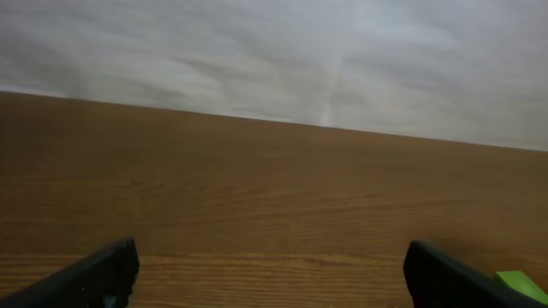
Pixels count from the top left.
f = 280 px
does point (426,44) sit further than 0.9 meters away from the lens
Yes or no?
No.

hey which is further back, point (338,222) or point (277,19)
point (277,19)

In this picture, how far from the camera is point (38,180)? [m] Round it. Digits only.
0.36

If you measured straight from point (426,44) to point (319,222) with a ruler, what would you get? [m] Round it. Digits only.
0.50

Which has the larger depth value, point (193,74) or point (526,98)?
point (526,98)

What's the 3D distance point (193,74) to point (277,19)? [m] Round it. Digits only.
0.21

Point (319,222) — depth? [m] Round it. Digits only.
0.38

